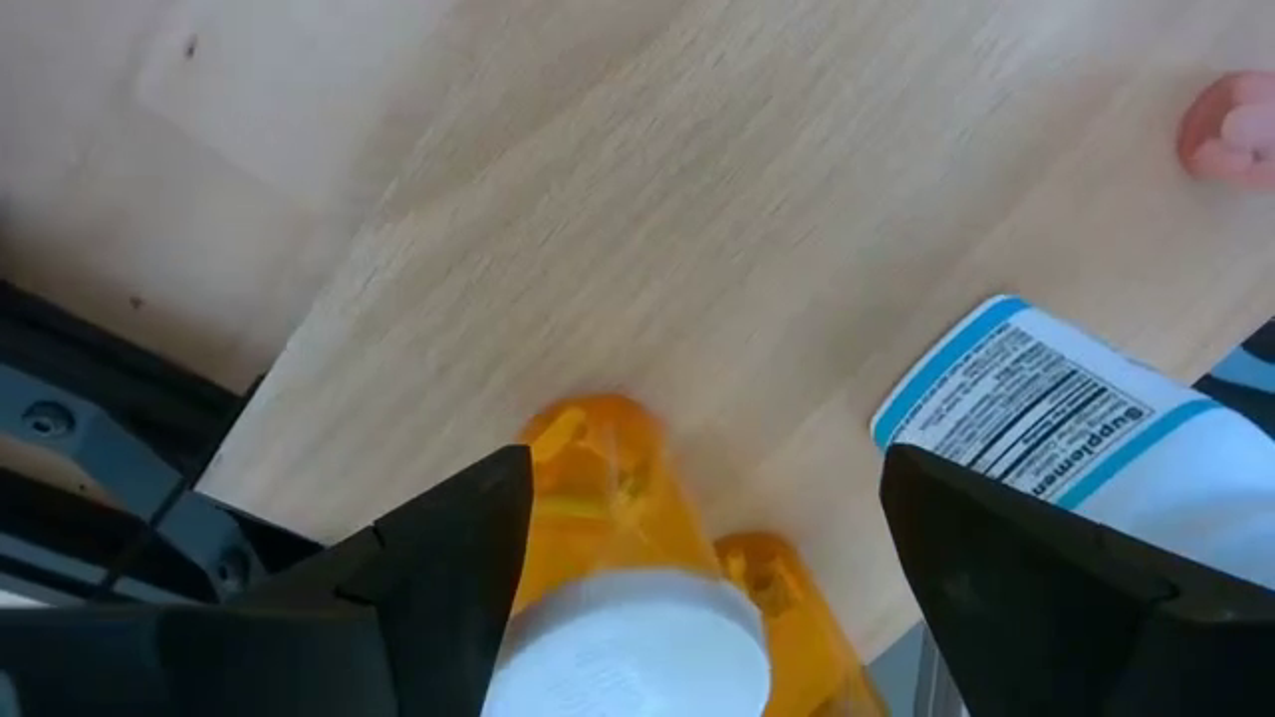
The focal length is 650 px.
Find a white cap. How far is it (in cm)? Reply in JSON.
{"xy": [640, 644], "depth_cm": 9.0}
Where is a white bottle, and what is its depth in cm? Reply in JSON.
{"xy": [1024, 401], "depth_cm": 12.8}
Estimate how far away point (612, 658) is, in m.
0.090
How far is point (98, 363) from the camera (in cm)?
16.2
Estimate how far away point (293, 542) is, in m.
0.160
